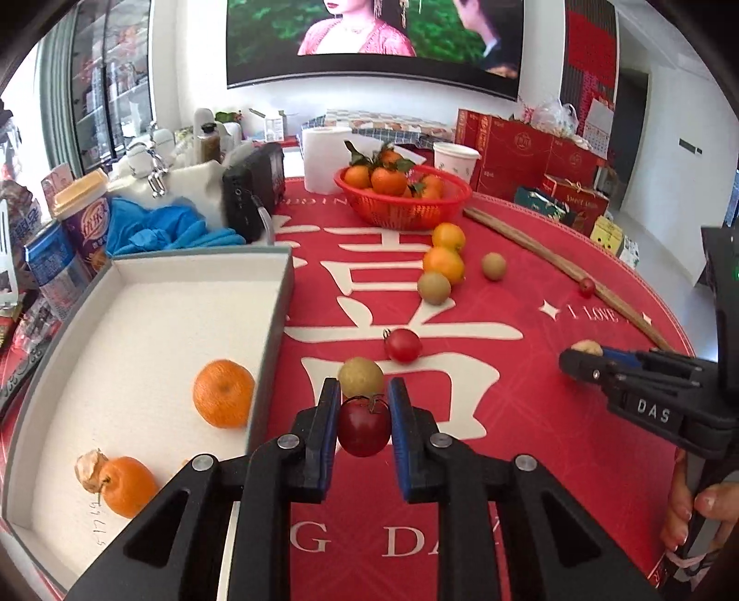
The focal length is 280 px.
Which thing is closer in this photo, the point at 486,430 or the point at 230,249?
the point at 486,430

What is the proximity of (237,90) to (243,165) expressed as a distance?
174.3 cm

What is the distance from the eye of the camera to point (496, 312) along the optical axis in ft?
0.725

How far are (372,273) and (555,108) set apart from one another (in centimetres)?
164.3

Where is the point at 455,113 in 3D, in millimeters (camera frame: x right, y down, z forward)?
(593, -1290, 1407)

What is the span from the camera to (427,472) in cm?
6.8

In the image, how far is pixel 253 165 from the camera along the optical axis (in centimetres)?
24.9

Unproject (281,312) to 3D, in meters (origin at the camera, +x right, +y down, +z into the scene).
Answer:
(-0.056, -0.003, 0.191)

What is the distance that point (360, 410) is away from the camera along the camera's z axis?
104 millimetres

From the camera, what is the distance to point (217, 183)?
242 mm

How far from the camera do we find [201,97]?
1.226m

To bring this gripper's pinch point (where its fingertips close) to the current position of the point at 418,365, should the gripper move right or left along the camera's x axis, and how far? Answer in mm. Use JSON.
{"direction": "right", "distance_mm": 37}

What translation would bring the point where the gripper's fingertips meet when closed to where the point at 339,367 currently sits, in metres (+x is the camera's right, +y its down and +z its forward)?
(-0.015, -0.002, 0.050)

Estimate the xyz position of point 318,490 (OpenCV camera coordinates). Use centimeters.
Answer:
(-1.1, 4.5, 6.3)

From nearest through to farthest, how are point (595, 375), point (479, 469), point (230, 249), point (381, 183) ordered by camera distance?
point (479, 469)
point (595, 375)
point (230, 249)
point (381, 183)

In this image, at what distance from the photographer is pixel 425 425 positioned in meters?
0.088

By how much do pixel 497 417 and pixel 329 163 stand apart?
37.6 cm

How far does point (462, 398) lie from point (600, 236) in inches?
55.46

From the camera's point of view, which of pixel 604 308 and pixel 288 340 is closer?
pixel 288 340

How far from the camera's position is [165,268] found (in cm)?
21.7

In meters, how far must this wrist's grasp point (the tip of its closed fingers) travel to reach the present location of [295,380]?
0.059

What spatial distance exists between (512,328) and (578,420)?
0.093 metres

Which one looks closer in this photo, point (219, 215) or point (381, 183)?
point (219, 215)

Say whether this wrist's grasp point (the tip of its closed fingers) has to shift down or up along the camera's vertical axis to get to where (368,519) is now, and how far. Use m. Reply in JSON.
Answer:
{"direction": "down", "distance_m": 0.065}

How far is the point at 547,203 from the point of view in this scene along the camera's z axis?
997mm

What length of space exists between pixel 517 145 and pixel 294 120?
1.292m

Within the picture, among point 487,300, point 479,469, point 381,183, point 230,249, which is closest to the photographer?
point 479,469
